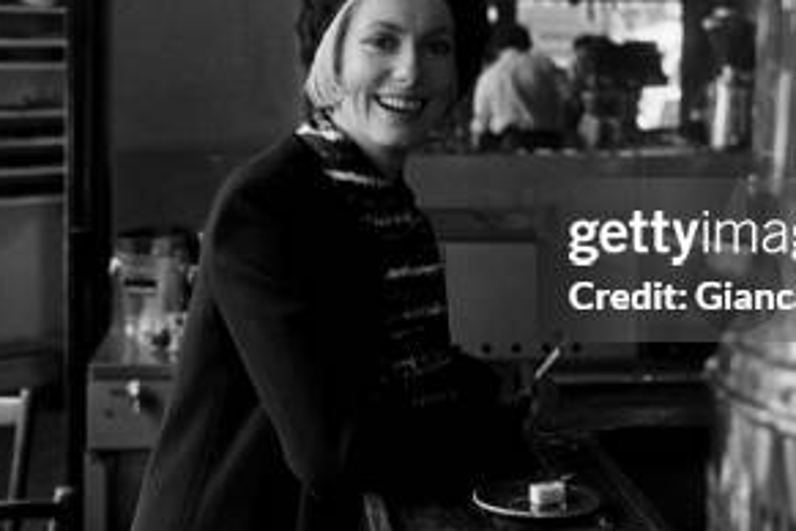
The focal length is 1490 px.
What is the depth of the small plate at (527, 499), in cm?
108.6
